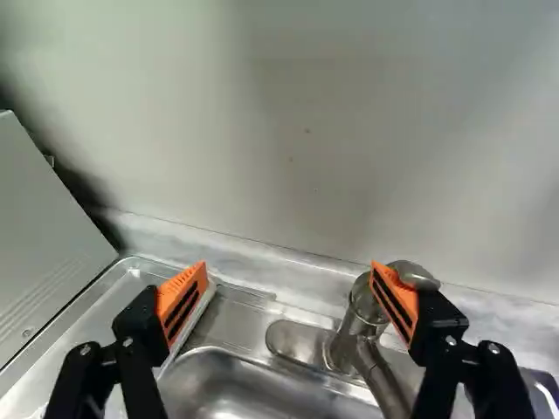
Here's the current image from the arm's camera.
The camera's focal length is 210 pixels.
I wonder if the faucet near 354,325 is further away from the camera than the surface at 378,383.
Yes
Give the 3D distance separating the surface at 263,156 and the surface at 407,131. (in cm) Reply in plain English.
approx 16.4 cm
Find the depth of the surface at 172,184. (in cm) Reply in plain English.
Around 35.1 cm.
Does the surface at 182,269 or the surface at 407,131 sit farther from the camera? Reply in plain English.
It's the surface at 182,269.
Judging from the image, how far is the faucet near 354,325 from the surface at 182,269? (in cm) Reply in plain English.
That's roughly 35.0 cm.
